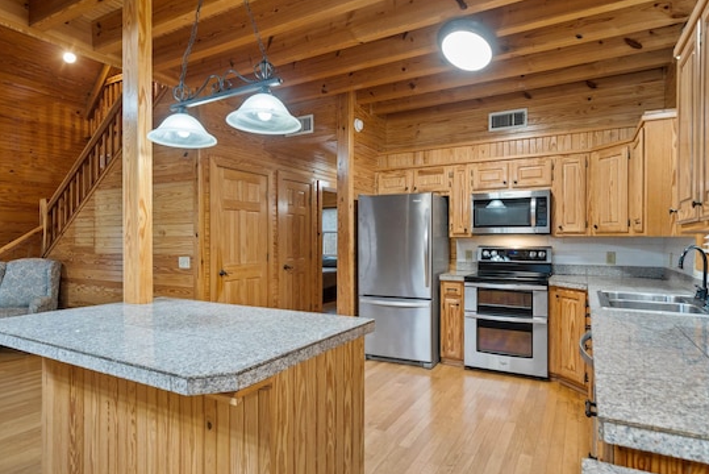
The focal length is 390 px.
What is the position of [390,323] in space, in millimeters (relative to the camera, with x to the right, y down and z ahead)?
(379, 897, 4063)

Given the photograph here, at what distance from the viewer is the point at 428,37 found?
122 inches

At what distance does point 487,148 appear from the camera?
4.15m

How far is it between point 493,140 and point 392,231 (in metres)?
1.48

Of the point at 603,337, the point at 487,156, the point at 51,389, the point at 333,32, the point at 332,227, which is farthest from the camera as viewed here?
the point at 332,227

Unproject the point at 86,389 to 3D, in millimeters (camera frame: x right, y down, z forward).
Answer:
(-1156, 659, 1769)

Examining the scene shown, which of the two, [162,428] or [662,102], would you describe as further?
[662,102]

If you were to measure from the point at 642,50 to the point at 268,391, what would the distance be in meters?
3.71

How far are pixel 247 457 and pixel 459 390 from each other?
2.43m

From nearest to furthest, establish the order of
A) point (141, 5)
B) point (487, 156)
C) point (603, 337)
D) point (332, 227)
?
point (603, 337), point (141, 5), point (487, 156), point (332, 227)

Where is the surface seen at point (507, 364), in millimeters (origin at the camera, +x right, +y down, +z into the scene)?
(1422, 1179, 3556)

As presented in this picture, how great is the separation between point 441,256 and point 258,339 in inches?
117

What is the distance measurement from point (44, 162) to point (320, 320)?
6.10m

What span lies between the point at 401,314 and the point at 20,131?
5715 millimetres

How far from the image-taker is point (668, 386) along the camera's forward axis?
0.99 m

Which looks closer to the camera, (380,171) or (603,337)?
(603,337)

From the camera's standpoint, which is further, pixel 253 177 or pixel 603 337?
pixel 253 177

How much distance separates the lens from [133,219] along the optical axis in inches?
89.9

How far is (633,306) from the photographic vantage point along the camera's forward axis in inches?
97.8

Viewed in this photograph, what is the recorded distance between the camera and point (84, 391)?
1.77 meters

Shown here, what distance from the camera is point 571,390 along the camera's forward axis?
126 inches

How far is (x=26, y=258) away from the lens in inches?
204

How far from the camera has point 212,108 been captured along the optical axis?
13.7ft
